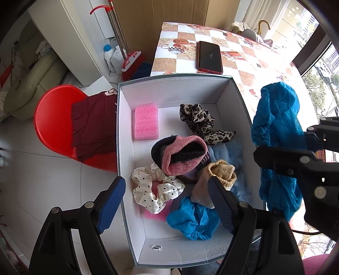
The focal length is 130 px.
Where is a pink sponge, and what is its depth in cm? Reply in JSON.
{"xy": [146, 121], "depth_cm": 25.4}
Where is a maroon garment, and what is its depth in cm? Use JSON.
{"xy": [93, 125], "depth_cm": 53.2}
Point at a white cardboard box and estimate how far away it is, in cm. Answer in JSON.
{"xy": [169, 91], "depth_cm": 23.2}
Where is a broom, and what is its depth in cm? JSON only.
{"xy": [131, 63], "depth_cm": 77.0}
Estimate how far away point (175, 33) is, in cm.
35.8
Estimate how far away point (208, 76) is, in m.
0.20
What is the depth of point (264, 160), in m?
0.08
